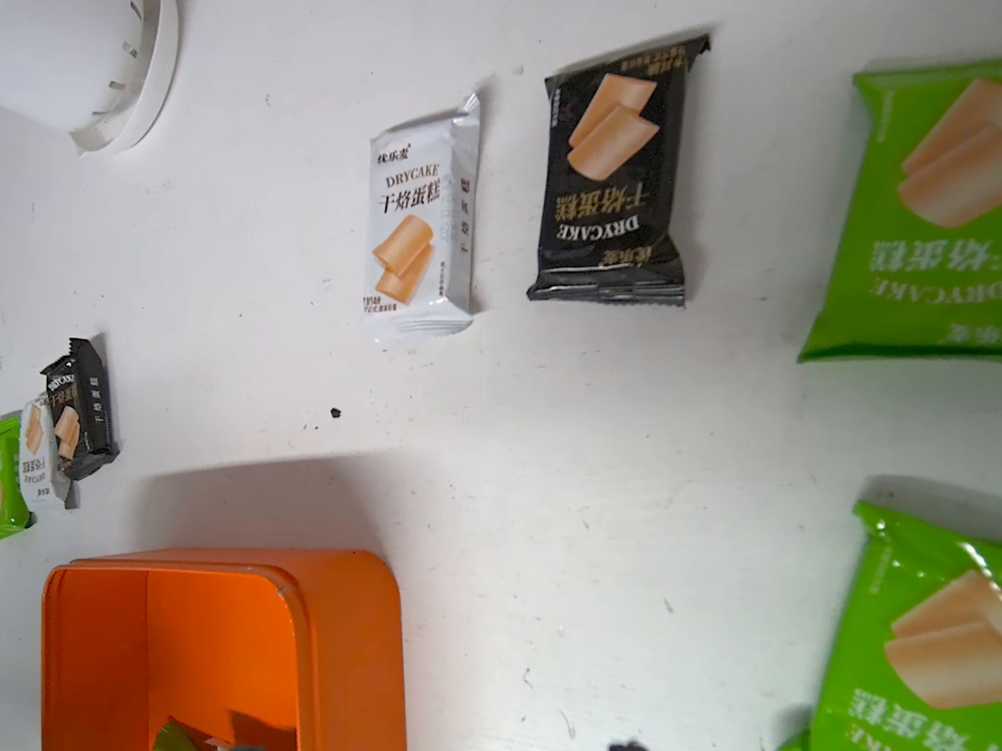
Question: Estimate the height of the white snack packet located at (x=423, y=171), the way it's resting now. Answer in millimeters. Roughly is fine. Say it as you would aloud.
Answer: Fifteen millimetres

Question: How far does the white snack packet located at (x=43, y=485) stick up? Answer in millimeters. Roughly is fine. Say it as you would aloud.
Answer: Seventeen millimetres

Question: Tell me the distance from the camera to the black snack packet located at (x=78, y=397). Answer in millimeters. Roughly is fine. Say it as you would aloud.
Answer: Three hundred fifty-five millimetres

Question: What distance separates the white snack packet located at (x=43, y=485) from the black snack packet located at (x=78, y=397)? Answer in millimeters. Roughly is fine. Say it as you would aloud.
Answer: Seventy-two millimetres

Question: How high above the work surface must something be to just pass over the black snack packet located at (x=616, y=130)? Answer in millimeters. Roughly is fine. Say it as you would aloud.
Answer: Fifteen millimetres

